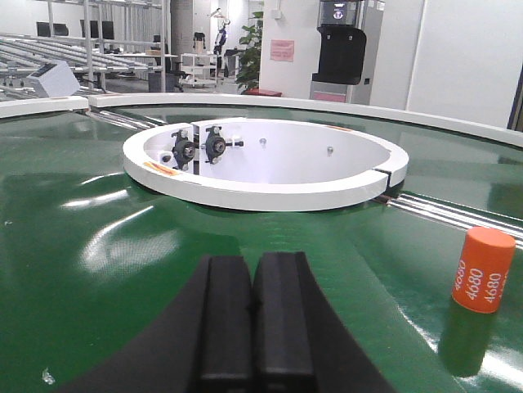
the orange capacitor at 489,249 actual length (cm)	8.5
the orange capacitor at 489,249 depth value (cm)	39.1
